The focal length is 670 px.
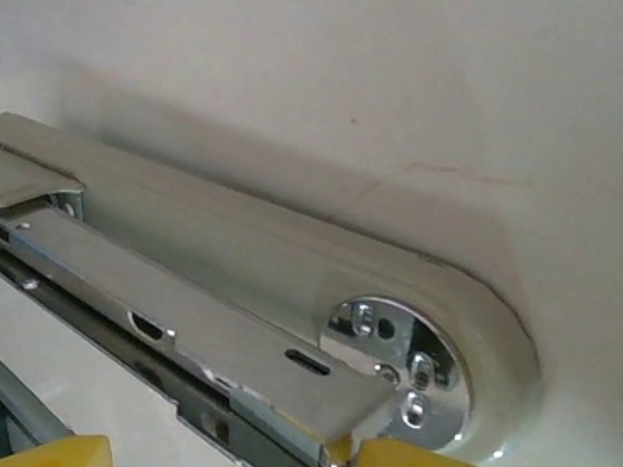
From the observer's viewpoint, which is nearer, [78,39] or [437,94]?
[437,94]

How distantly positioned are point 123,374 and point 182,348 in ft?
0.37

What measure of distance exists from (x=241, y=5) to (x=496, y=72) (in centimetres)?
5.3

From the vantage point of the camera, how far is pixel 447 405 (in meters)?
0.11

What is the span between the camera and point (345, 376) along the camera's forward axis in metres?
0.10

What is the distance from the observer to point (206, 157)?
14.7cm

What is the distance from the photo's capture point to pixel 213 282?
5.41 inches

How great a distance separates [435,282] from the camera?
108 millimetres

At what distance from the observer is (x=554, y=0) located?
8.9 centimetres

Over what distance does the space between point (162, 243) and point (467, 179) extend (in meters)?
0.07

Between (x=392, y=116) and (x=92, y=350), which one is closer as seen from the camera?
(x=392, y=116)

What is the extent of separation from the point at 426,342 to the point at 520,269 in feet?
0.06

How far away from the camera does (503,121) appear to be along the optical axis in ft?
0.32

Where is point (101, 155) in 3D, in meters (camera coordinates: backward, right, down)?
(-0.159, -0.052, -0.019)

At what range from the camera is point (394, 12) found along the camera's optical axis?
4.12 inches

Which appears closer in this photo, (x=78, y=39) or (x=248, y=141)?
(x=248, y=141)

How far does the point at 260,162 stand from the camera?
13.5cm

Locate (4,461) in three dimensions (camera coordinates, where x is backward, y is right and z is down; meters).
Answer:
(-0.077, -0.037, 0.028)

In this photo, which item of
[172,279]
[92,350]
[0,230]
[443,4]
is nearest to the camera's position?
[443,4]

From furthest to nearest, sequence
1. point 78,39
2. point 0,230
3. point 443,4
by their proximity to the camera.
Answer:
point 78,39, point 0,230, point 443,4

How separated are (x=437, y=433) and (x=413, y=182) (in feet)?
0.14

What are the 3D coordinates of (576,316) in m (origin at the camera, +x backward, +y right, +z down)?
(-0.100, 0.037, 0.012)

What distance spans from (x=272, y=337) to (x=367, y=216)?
0.03 metres
